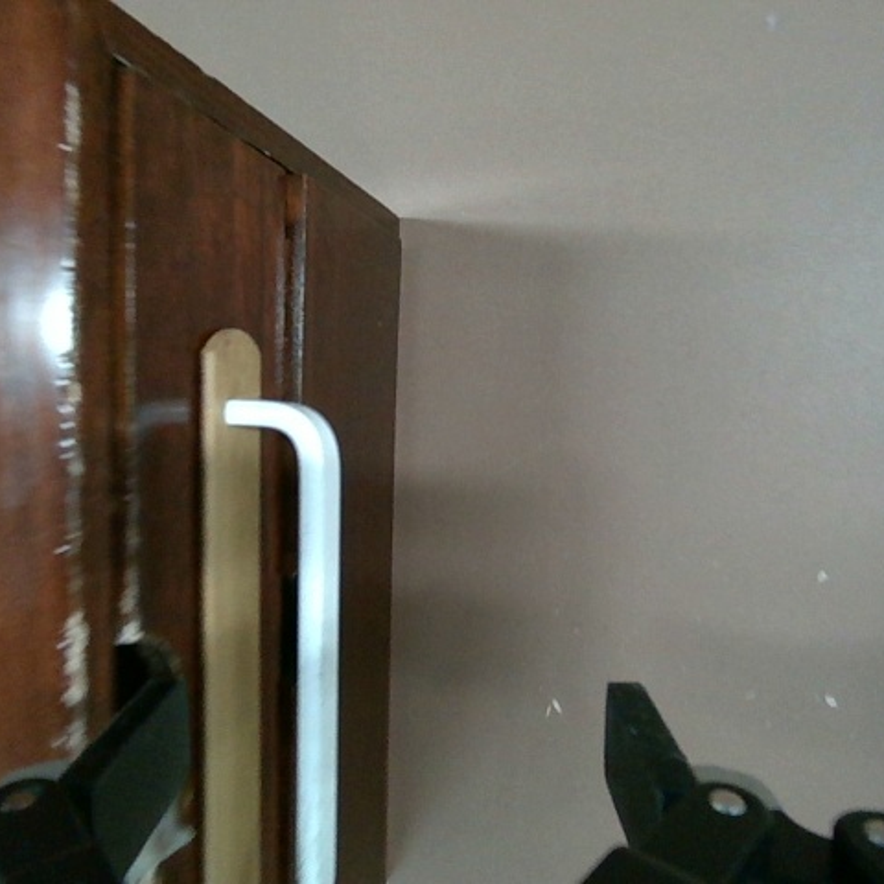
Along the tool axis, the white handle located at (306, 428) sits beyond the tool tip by 1.8 inches.
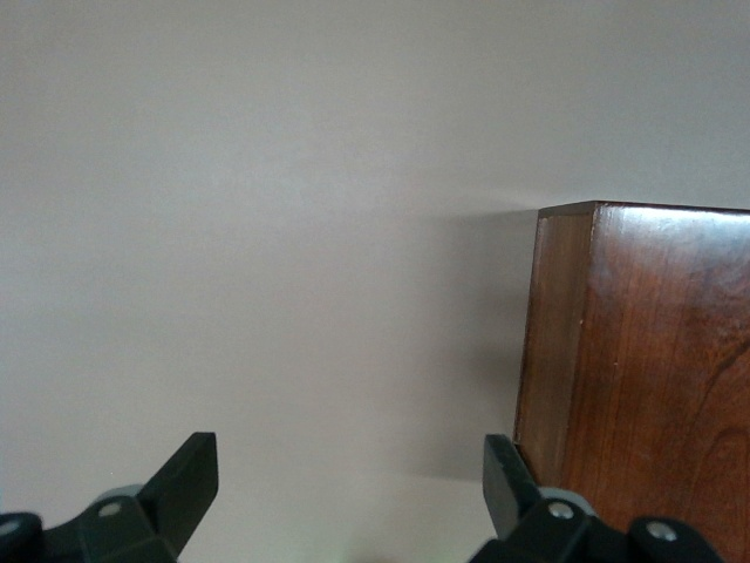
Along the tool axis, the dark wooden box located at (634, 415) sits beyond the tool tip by 10.4 inches.
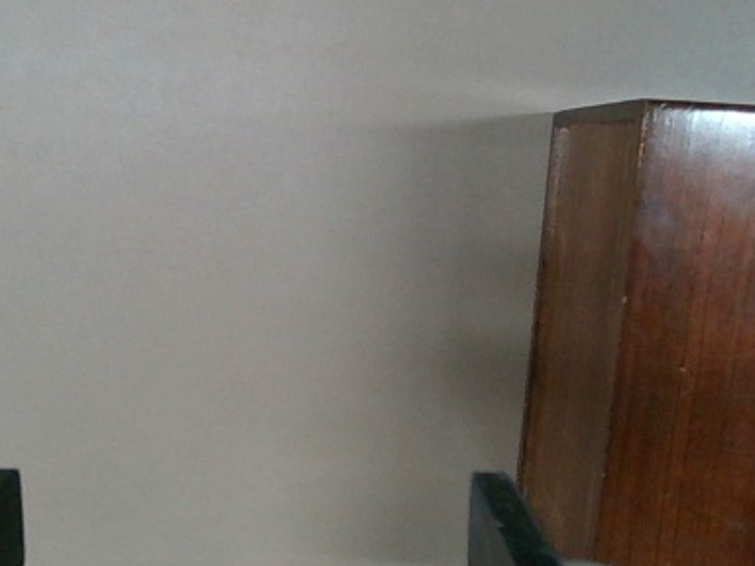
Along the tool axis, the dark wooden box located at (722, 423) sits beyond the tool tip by 10.4 inches.
